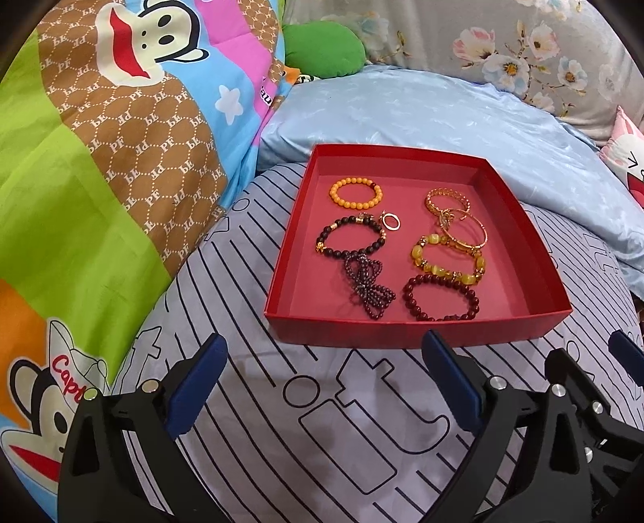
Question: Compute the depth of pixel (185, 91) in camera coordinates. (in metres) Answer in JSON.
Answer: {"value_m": 0.214}

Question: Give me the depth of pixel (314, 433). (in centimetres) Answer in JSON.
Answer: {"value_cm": 13.8}

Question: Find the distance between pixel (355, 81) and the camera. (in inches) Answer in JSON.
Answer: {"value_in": 24.8}

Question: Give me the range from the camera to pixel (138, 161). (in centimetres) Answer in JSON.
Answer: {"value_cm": 19.2}

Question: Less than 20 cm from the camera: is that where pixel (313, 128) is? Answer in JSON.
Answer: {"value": false}

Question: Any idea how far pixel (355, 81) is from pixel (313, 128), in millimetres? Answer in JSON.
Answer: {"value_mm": 463}

